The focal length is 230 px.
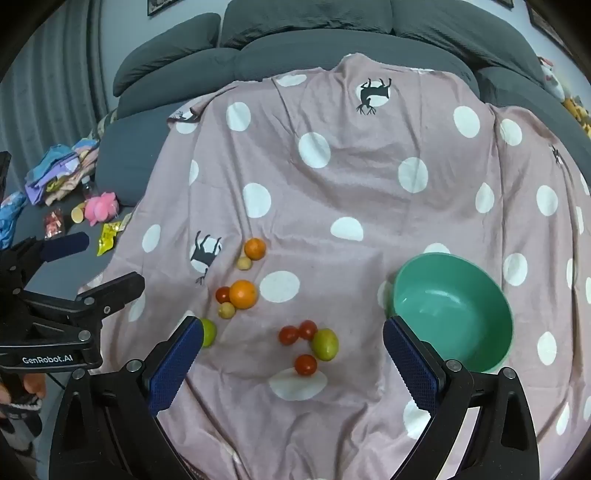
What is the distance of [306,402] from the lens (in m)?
0.212

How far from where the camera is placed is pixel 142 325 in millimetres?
310

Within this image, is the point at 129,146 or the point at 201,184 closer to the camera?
the point at 201,184

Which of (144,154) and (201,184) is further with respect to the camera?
(144,154)

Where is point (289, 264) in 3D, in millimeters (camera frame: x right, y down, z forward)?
(-10, 21, 422)

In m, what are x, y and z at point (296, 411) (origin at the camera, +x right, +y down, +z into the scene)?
(0.002, 0.183, 0.216)

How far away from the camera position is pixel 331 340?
0.884 ft

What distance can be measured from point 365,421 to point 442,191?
427 millimetres

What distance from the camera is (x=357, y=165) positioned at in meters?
0.399

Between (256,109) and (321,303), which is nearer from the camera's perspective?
(321,303)

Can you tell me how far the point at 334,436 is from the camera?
0.618 feet

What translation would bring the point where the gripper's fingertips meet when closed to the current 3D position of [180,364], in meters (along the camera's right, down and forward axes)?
(-0.048, 0.009, -0.053)

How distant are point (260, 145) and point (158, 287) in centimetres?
34.9

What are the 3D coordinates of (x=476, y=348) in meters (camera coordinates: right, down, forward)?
(0.286, 0.149, 0.247)

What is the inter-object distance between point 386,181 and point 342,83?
219 millimetres

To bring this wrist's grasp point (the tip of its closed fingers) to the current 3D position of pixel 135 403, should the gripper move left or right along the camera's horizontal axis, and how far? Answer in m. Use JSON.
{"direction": "left", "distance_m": 0.047}

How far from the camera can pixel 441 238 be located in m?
0.415

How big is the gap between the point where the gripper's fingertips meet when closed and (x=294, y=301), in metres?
0.234

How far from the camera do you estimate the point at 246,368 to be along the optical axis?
0.840 feet

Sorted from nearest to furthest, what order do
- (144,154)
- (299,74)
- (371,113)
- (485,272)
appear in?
(485,272) < (371,113) < (299,74) < (144,154)

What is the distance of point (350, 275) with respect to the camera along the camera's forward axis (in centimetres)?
38.0

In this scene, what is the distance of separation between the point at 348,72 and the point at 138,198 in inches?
26.22

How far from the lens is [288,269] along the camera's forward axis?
1.356ft

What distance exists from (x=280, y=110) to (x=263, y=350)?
1.424 feet

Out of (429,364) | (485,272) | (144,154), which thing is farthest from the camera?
(144,154)

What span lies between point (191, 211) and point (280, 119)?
10.24 inches

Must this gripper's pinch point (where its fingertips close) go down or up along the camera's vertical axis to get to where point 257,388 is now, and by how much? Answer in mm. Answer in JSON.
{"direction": "down", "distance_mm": 116}
